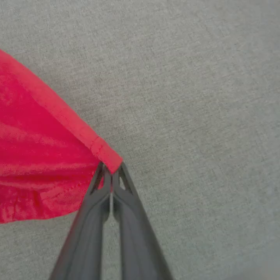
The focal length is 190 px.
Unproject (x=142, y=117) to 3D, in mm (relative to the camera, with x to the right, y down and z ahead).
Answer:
(1, -19, 164)

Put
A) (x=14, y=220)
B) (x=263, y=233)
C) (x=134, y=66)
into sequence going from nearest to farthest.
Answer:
(x=14, y=220) → (x=263, y=233) → (x=134, y=66)

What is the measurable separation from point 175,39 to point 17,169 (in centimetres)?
18.3

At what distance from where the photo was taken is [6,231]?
126mm

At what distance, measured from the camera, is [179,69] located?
18.3cm

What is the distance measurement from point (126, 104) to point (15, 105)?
0.088 m

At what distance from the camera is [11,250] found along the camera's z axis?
123mm

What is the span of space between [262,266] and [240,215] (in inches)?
1.40

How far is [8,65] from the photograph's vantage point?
133 mm

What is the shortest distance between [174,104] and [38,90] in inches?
4.29

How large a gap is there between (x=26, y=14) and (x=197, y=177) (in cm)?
23.3

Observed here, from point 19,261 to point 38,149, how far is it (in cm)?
7.8

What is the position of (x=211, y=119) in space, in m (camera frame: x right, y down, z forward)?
(0.058, -0.017, 0.168)

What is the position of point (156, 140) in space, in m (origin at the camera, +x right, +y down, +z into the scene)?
(0.013, 0.000, 0.158)

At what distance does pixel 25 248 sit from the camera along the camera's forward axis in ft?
0.408

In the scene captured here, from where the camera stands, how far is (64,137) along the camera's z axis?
133 mm

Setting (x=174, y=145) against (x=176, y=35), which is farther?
(x=176, y=35)

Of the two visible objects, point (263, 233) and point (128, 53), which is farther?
point (128, 53)

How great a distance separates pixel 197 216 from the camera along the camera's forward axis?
0.471 ft

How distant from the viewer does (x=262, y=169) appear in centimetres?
15.8

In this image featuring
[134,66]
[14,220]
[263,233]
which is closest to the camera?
[14,220]

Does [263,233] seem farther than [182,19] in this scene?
No

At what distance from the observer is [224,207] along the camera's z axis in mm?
147
